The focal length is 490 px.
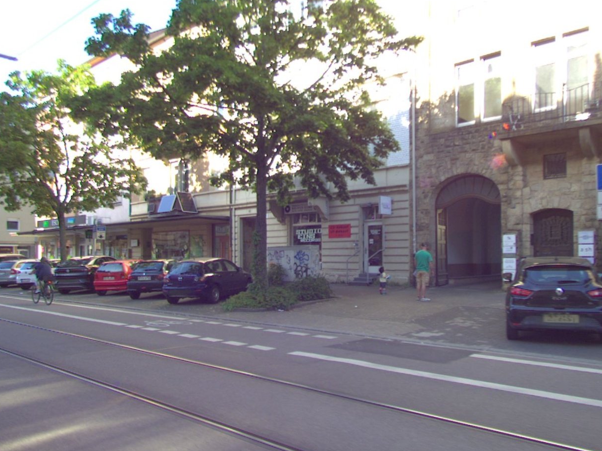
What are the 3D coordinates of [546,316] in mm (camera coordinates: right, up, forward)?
(4067, -1470, 8044)

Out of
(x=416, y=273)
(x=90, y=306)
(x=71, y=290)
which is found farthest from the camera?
(x=71, y=290)

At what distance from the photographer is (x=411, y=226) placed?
19.0 meters

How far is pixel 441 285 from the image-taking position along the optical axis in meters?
19.0

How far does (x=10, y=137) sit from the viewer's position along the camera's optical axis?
2321cm

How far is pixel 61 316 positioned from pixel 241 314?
501 cm

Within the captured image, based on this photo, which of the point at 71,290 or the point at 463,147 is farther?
the point at 71,290

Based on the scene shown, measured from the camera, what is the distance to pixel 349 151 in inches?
627

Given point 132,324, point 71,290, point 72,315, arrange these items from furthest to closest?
1. point 71,290
2. point 72,315
3. point 132,324

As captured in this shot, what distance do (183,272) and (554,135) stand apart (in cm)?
1244

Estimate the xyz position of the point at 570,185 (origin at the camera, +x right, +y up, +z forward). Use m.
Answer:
(8.19, 1.18, 14.94)

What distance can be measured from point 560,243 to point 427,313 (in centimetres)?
605

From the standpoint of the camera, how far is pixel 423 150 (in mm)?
18788

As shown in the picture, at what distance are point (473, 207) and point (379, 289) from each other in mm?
8383

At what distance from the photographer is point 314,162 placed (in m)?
16.0

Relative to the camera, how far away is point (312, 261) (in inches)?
646

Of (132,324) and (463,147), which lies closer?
(132,324)

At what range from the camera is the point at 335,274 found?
69.9ft

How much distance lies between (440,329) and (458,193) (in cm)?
943

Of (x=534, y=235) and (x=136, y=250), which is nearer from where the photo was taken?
(x=534, y=235)

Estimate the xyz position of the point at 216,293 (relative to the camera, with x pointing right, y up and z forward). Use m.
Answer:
(-2.77, -2.16, 16.22)

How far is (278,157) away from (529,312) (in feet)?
31.2

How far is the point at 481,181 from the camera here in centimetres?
1777
